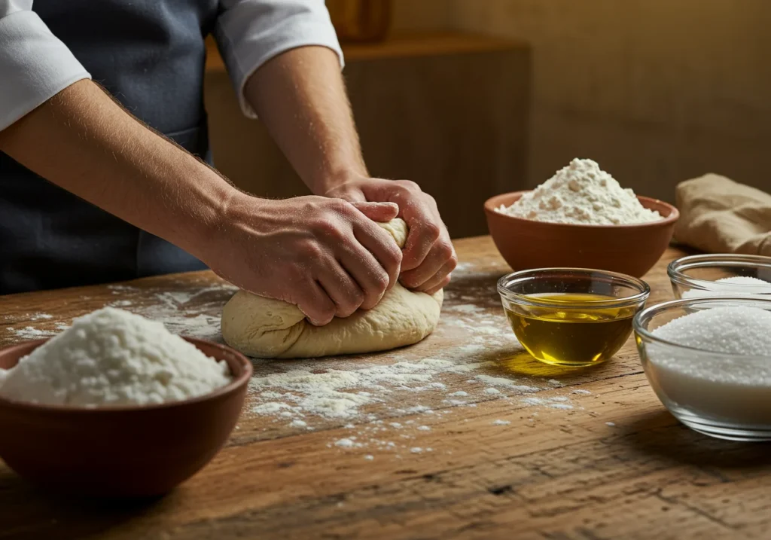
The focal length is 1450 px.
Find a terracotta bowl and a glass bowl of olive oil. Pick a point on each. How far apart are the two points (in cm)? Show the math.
Terracotta bowl: at (580, 241), depth ≈ 144.6 cm
Glass bowl of olive oil: at (572, 312), depth ≈ 125.4 cm
Difference across the image ≈ 7.3 cm
Depth difference = 144.6 − 125.4 = 19.2 cm
Distance = √(difference across the image² + depth difference²) = √(7.3² + 19.2²) = 20.5 cm
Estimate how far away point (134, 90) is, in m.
1.55
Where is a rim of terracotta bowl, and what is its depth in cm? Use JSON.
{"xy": [583, 225], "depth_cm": 143.8}
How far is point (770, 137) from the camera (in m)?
2.01
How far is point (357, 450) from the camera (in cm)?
109.8
